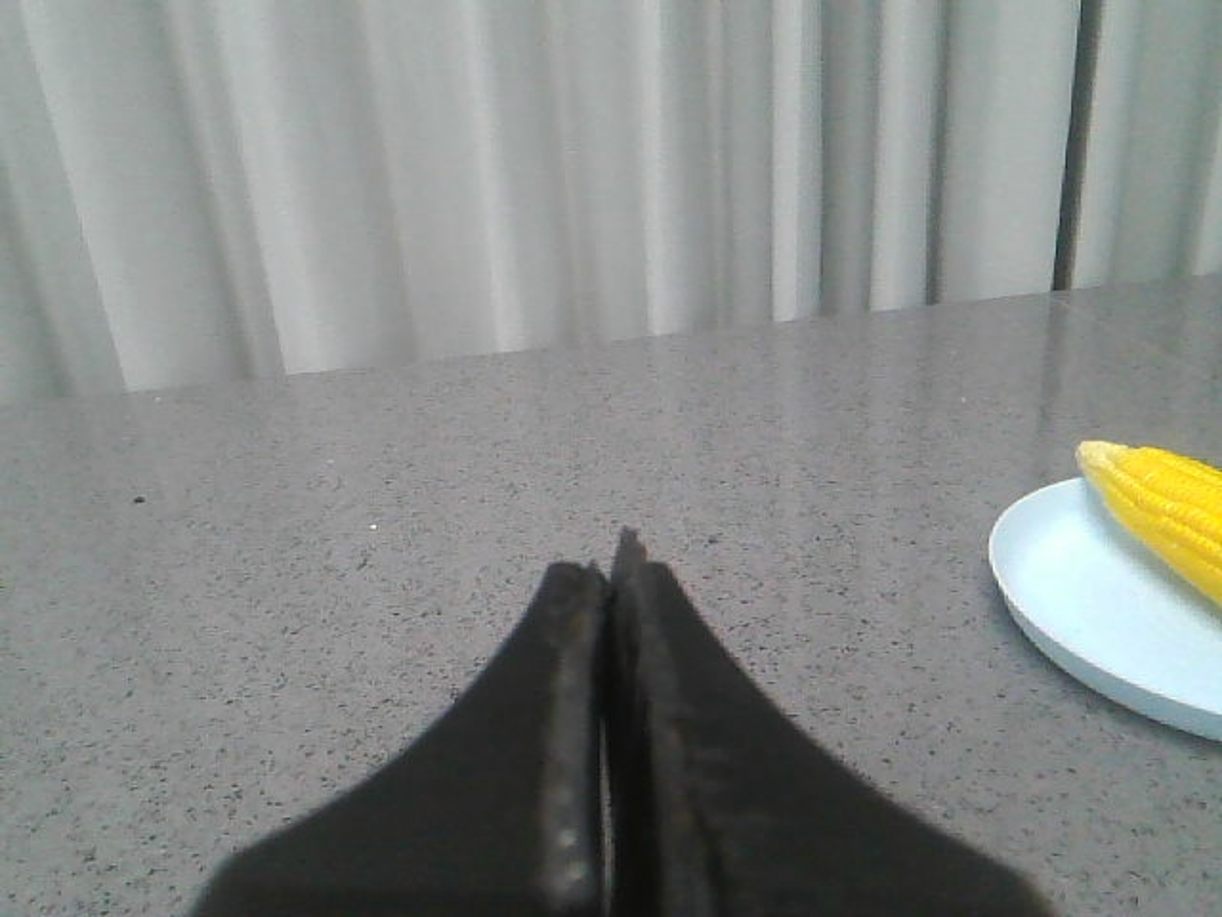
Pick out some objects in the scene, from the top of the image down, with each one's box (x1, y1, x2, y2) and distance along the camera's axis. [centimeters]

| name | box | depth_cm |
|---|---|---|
| white curtain | [0, 0, 1222, 401] | 72.5 |
| yellow corn cob | [1077, 441, 1222, 606] | 39.8 |
| light blue plate | [989, 478, 1222, 741] | 40.7 |

